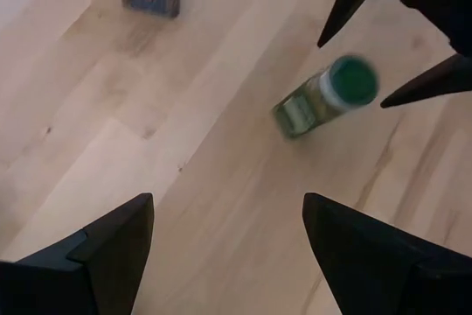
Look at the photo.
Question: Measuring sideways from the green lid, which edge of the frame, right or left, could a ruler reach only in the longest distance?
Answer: left

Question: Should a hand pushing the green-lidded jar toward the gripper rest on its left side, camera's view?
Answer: no

